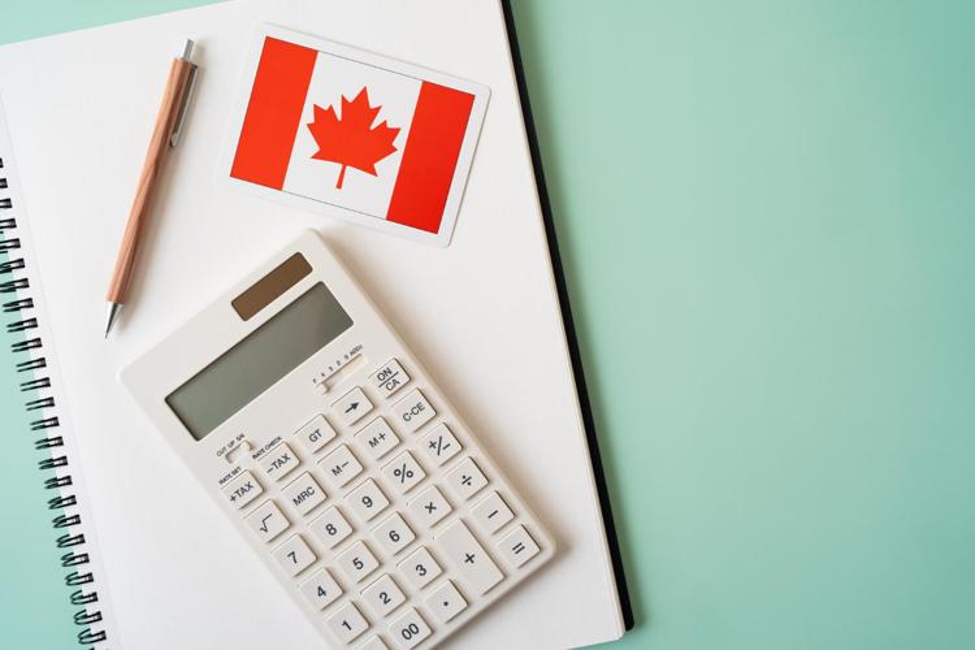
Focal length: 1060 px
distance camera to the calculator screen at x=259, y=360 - 47.0 centimetres
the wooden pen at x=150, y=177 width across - 0.9 centimetres
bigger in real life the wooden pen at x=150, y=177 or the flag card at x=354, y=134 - the wooden pen
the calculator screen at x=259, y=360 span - 8.7 centimetres
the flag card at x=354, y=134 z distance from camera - 47.9 centimetres
